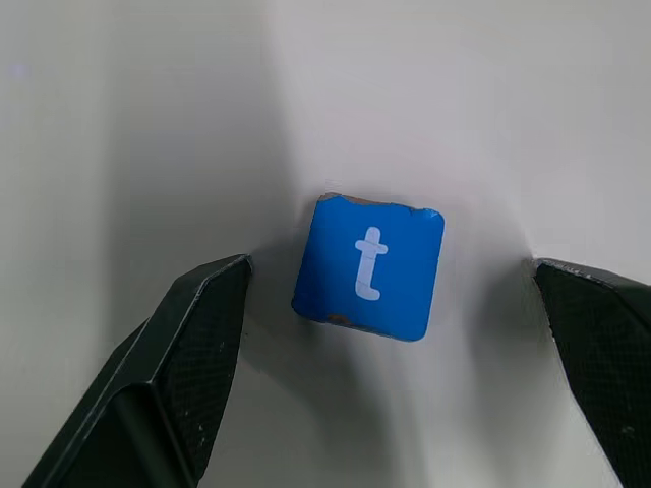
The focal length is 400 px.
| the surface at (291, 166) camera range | 4.6 in |
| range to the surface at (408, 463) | 3.7 in |
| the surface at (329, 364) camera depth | 3.9 in |
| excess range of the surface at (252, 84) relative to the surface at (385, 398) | 1.0 in |
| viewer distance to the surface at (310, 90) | 4.8 in |
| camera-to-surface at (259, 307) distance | 4.1 in |
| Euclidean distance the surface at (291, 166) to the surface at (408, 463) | 3.2 in |
